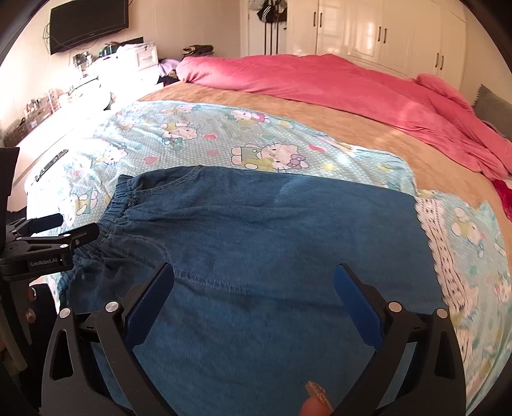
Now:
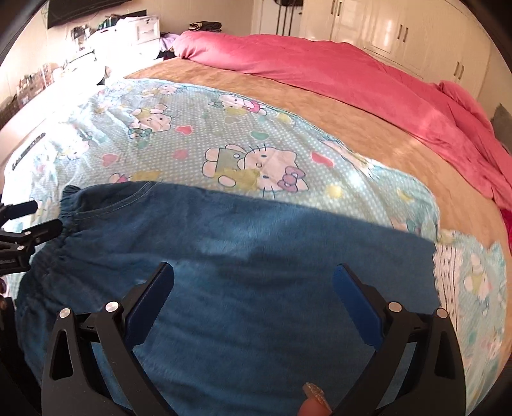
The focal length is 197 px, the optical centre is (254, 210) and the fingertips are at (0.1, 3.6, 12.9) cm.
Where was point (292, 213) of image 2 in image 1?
[300, 179]
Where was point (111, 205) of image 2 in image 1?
[166, 184]
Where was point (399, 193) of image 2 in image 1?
[379, 166]
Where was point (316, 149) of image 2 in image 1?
[312, 142]
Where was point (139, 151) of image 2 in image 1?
[176, 152]
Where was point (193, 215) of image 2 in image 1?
[232, 185]
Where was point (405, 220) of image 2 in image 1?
[386, 183]
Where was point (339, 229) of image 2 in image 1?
[334, 187]
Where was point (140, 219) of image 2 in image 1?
[192, 191]
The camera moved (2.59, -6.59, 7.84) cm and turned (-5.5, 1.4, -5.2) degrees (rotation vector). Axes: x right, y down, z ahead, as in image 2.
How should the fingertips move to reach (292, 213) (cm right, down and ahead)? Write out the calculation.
In image 1: (300, 179)
Lens distortion: small
Corrected for the turn = (300, 179) rotated by (5.5, -1.4, 5.2) degrees = (299, 164)
Disparity in y = 164 − 213 = -49 px
Pixels from centre = 164 − 210 = -46 px
Depth = (focal length × move down − pixels from centre × move ahead) ÷ disparity = (197 × (-6.59) − (-46) × 7.84) ÷ (-49) = (-1298.23 − (-360.64)) ÷ (-49) = -937.59 ÷ (-49) = 19.1 cm
Right of the camera = (x − centre x) × depth ÷ focal length = (292 − 254) × 19.1 ÷ 197 = 3.7 cm
Down from the camera = (y − centre y) × depth ÷ focal length = (213 − 210) × 19.1 ÷ 197 = 0.3 cm
Offset = (right, down, depth) − fingertips = (3.7, 0.3, 19.1) − (0.1, 3.6, 12.9) = (3.6, -3.3, 6.2) cm
Between the fingers? no
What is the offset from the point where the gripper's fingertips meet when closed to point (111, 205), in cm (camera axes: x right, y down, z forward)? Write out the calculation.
In image 1: (166, 184)
Lens distortion: too large to triangulate
Depth ≈ 16.2 cm
Right of the camera ≈ -14.5 cm
Down from the camera ≈ -0.5 cm
Offset = (right, down, depth) − fingertips = (-14.5, -0.5, 16.2) − (0.1, 3.6, 12.9) = (-14.6, -4.1, 3.3) cm
Between the fingers? no
